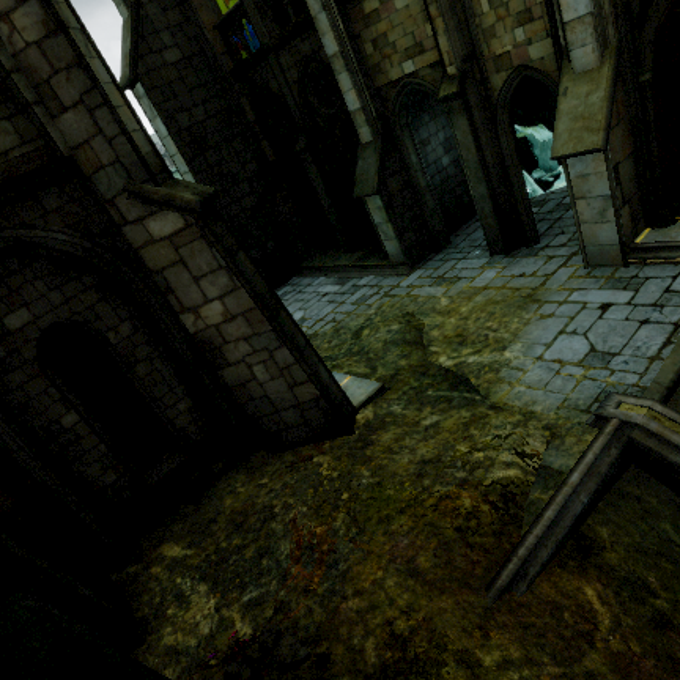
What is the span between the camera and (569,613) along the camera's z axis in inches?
197

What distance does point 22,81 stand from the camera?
20.4 ft

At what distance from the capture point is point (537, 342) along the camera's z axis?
8.83 m

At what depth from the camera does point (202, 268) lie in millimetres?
7173

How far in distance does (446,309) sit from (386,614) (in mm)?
7518

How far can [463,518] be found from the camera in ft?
19.5

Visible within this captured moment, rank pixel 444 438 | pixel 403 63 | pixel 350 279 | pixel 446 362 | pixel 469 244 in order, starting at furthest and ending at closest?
1. pixel 350 279
2. pixel 469 244
3. pixel 403 63
4. pixel 446 362
5. pixel 444 438

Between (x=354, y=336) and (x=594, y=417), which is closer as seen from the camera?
(x=594, y=417)

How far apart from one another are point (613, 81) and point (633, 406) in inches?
220

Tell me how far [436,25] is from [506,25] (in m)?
1.46

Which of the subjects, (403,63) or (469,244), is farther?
(469,244)

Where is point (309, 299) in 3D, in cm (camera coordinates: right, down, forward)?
(-95, -123, 1606)

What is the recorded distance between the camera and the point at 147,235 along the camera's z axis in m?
7.01

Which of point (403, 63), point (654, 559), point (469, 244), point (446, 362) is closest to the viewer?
point (654, 559)

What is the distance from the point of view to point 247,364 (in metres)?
7.85

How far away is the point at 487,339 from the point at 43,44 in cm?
789

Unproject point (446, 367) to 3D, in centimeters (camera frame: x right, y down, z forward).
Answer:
(201, 54, 940)

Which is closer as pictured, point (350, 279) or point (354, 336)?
point (354, 336)

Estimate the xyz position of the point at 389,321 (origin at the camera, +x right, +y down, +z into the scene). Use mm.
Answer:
(1175, -398, 11806)

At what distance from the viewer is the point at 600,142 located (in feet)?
27.9

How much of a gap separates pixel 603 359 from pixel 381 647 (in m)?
5.42

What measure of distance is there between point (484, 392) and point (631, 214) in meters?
4.76

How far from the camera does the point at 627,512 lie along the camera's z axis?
5.90m
